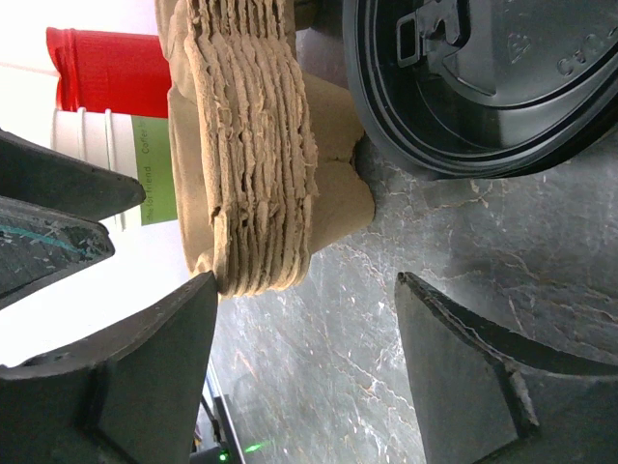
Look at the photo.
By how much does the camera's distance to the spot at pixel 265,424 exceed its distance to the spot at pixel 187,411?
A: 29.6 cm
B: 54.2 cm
A
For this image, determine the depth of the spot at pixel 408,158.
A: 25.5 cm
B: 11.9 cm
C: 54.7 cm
B
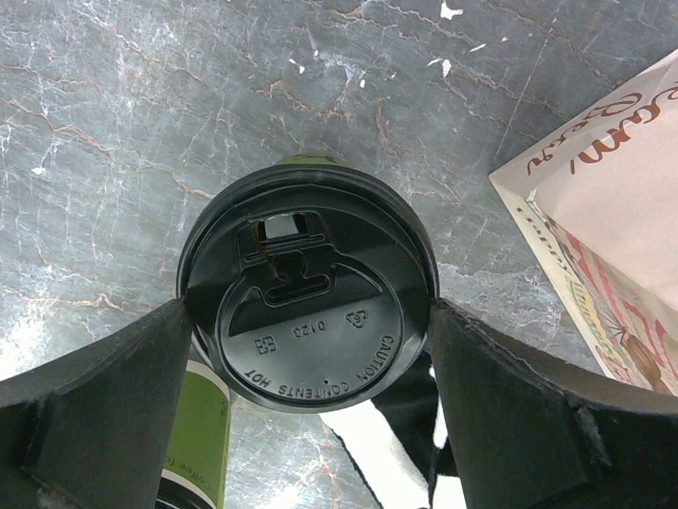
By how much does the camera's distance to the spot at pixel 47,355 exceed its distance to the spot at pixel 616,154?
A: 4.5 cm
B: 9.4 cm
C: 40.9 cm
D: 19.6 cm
B
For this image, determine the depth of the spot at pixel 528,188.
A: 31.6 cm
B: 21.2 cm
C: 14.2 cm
B
